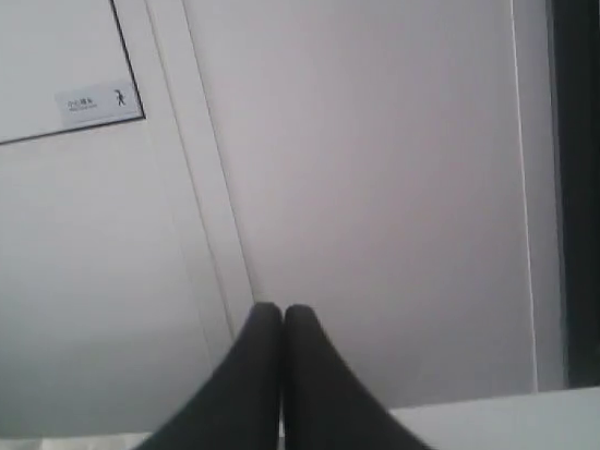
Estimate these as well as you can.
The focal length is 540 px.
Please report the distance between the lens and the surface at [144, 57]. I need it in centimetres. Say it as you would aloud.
seventy-nine centimetres

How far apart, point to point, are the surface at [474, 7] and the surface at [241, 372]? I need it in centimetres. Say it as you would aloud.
seventy-nine centimetres

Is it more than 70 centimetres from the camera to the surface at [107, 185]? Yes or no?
yes

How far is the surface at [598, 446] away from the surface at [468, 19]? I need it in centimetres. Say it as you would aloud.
fifty-five centimetres

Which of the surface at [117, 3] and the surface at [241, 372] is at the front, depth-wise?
the surface at [241, 372]

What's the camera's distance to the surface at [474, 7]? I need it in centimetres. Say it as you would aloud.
seventy-five centimetres

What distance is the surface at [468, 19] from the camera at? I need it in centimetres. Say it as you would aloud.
seventy-six centimetres

